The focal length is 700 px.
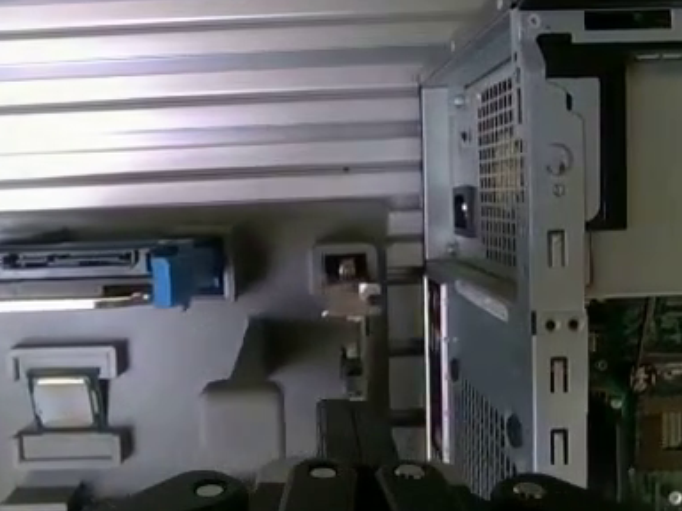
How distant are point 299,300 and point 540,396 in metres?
0.18

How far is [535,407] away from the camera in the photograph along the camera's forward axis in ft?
0.71

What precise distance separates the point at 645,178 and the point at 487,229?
89mm

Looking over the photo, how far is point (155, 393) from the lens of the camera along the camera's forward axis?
0.37 meters

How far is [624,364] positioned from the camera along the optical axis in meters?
0.38

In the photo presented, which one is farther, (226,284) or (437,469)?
(226,284)

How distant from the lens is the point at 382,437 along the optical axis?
149 millimetres

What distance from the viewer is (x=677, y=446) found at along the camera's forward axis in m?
0.39

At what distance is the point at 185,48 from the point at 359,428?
10.70 inches

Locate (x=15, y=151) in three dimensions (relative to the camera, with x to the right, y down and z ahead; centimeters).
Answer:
(-17.5, -5.6, 36.4)

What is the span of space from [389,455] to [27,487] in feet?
0.99

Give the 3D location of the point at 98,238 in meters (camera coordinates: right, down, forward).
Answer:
(-0.130, -0.009, 0.370)

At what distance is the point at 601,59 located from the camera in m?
0.21

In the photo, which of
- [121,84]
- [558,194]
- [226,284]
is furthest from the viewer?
[121,84]

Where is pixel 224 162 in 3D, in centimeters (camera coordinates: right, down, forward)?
(-6.3, -5.0, 37.2)

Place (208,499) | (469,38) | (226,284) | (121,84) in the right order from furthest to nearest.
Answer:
(121,84), (226,284), (469,38), (208,499)

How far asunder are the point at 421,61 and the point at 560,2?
0.17 m

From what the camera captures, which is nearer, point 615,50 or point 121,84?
point 615,50

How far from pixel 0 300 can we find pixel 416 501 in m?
0.17

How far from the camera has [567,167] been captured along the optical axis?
211 millimetres

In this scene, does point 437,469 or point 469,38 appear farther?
point 469,38

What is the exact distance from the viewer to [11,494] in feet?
1.19

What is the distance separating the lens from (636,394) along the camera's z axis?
15.03 inches
